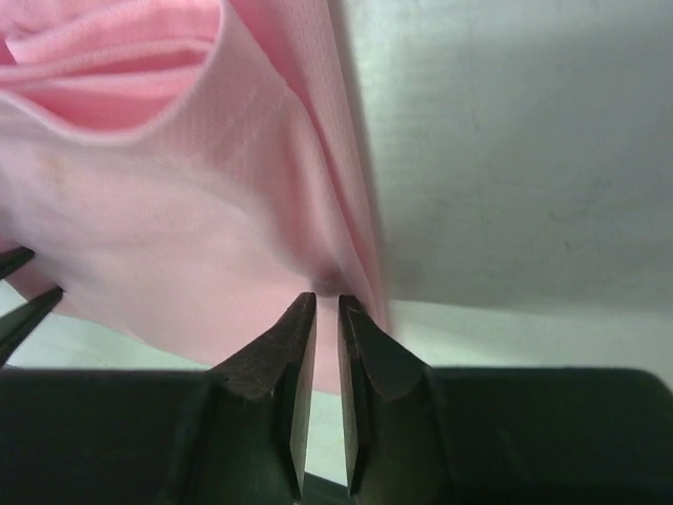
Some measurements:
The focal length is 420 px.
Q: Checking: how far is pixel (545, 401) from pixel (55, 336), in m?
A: 0.422m.
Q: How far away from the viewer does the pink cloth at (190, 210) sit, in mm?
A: 152mm.
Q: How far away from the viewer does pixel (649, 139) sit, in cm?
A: 8.0cm.
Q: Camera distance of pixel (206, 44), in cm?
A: 10.2cm.
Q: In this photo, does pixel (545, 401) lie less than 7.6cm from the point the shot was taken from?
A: Yes.
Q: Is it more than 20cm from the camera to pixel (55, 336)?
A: Yes.
